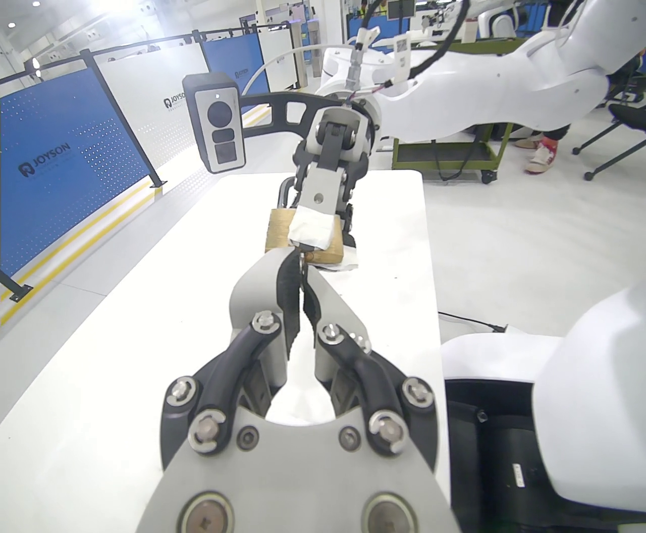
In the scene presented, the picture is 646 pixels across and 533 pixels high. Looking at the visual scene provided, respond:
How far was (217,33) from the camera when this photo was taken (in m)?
2.882

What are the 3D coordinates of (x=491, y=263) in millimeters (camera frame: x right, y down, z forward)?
(910, -28, 1151)

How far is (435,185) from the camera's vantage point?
170.1 centimetres

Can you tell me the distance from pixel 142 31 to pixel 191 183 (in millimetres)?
3149

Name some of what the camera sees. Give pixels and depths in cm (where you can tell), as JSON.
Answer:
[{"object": "blue fence panels", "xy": [54, 166], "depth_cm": 159.8}, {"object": "key", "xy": [303, 257]}, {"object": "lock", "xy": [278, 230], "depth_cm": 14.3}]

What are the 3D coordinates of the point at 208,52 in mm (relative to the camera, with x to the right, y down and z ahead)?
(-1157, -2572, 2715)

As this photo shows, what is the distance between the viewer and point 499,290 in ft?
3.396

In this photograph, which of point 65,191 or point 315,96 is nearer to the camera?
point 315,96

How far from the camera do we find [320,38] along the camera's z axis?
4272 millimetres

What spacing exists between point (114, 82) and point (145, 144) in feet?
1.748

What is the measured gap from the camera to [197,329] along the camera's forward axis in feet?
1.234

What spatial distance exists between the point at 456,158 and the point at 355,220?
161.1cm

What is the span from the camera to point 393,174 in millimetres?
624

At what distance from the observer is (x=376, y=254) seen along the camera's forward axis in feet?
1.430

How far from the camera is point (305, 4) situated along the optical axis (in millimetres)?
3916

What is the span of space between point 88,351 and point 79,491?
20.5cm

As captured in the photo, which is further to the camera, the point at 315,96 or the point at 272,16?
the point at 272,16

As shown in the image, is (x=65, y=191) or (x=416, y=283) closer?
(x=416, y=283)
